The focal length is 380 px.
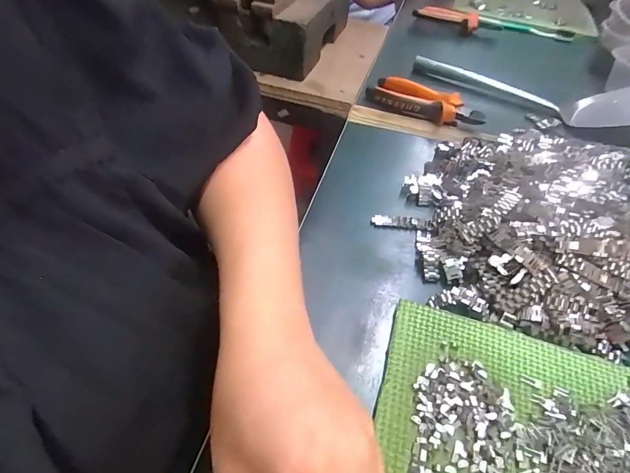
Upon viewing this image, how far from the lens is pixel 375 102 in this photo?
0.512 meters

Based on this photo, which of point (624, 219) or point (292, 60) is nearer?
point (624, 219)

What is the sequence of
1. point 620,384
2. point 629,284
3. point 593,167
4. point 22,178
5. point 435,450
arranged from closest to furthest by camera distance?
point 22,178, point 435,450, point 620,384, point 629,284, point 593,167

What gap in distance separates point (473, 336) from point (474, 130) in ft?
0.959

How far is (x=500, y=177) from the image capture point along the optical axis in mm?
369

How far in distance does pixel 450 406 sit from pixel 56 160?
0.839ft

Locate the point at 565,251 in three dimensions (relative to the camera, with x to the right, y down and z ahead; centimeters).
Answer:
(19.9, 1.2, 30.4)

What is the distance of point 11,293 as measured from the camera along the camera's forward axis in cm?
15.1

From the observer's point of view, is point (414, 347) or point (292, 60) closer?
point (414, 347)

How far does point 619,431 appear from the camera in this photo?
24.2cm

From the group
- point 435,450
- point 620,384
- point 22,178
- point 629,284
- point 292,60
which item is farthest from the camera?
point 292,60

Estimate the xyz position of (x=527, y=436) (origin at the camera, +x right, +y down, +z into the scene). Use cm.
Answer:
(13.2, 12.4, 23.8)

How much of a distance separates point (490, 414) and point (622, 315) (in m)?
0.151

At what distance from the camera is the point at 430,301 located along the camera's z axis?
0.309 m

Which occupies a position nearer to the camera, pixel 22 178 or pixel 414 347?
pixel 22 178

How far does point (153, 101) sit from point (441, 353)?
0.253m

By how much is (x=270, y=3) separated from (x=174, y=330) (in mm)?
470

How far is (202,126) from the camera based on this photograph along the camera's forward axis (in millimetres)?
260

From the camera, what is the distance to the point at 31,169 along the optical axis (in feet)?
0.522

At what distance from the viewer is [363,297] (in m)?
0.312

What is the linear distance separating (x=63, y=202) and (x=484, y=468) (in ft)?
0.869

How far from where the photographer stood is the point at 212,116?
0.263m

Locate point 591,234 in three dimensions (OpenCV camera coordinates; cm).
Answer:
(22.7, -0.2, 31.3)
